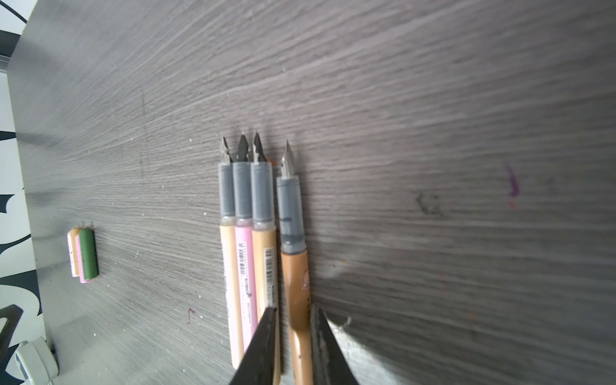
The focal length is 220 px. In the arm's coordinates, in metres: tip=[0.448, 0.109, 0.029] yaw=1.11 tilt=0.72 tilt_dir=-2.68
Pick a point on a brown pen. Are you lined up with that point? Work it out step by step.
Brown pen: pixel (296, 276)
Spot straight below the gripper: (298, 312)
Error right in the picture ≈ -0.002 m
Error up in the picture ≈ 0.015 m
Picture right, in the arm's axes = (cos(yaw), sin(yaw)) = (cos(1.11), sin(1.11)) = (0.445, 0.896)
Picture up, in the arm's axes = (-sin(yaw), cos(yaw)) = (-0.896, 0.445)
Move = error right × picture right + error up × picture up = -0.002 × (0.445, 0.896) + 0.015 × (-0.896, 0.445) = (-0.014, 0.005) m
Target = tip + move = (0.448, 0.109) + (-0.014, 0.005) = (0.434, 0.114) m
Distance to move = √((-0.014)² + 0.005²) = 0.015 m
Lined up (within 0.02 m)? 0.015 < 0.02, so yes
